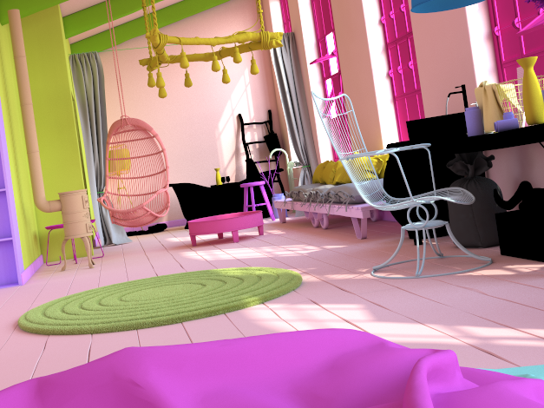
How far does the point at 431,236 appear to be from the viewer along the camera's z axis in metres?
6.59

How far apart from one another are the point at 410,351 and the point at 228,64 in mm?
11867

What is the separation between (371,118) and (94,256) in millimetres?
3725

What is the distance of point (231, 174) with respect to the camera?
1314cm

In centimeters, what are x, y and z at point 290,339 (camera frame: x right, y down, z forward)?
(4, 27, 155)

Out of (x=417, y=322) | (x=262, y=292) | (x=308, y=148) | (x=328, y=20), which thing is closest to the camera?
(x=417, y=322)

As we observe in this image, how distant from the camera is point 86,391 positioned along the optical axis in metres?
1.34

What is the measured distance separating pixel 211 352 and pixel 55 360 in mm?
2553

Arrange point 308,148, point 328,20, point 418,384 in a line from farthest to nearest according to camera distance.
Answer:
point 308,148 > point 328,20 > point 418,384

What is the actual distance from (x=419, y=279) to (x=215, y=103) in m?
8.83

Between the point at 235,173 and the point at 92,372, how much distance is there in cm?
1183

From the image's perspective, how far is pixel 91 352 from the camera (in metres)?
3.83

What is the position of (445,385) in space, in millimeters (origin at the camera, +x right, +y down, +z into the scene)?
(304, 319, 1396)

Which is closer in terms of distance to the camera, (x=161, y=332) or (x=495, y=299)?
(x=495, y=299)

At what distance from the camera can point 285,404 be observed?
1.40m

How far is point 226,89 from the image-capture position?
13.1m

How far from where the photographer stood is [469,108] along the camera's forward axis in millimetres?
5336

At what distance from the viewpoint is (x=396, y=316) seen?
3.75 m

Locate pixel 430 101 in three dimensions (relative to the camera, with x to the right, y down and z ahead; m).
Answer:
(1.46, -0.95, 7.19)

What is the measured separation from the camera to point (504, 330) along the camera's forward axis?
3.23 meters

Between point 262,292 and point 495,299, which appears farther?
point 262,292

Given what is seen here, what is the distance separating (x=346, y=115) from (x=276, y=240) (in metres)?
2.85
